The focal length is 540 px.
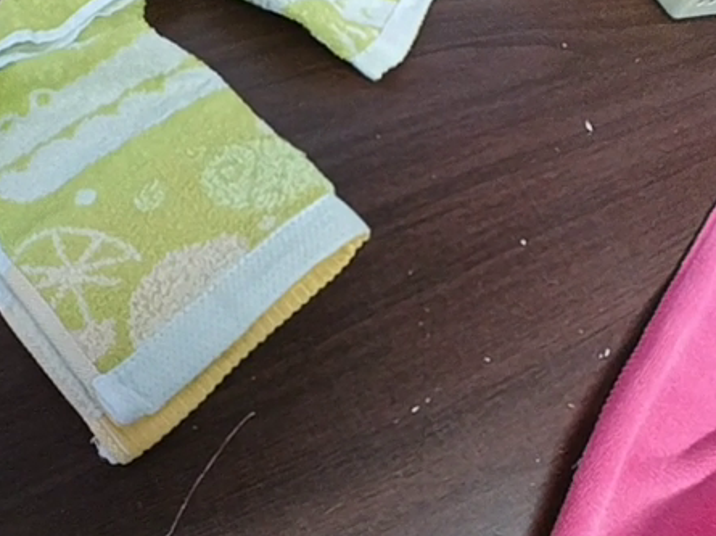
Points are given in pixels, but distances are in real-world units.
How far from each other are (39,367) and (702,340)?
0.28 m

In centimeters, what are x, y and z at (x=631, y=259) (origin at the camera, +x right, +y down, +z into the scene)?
(12.3, -0.5, 22.3)

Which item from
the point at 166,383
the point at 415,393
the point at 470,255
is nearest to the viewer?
the point at 166,383

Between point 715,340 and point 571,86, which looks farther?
point 571,86

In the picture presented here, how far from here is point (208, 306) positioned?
0.18 metres

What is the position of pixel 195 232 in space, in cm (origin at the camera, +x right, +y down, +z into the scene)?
(-5.9, -1.3, 19.0)

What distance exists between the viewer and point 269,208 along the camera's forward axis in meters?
0.19

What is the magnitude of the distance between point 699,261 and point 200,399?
0.754ft

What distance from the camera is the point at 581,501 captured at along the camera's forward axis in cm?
17.9

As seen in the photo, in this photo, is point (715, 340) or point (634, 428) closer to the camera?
point (634, 428)

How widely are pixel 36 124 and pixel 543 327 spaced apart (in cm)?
22.6

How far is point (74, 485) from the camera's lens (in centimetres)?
16.3

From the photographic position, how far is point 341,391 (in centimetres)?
18.7

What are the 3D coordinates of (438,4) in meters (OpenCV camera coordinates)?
(0.040, -0.137, 0.256)

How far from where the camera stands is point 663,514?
18.1cm

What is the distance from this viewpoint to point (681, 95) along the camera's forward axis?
26.6cm

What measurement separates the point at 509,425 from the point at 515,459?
1.3 cm

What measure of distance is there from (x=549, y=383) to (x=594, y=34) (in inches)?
7.94

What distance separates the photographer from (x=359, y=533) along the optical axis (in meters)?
0.17

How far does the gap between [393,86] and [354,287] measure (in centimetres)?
9.6

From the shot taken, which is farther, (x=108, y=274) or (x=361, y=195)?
(x=361, y=195)

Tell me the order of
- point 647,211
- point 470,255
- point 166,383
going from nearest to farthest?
point 166,383
point 470,255
point 647,211

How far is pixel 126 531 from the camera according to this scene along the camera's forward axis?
0.16m
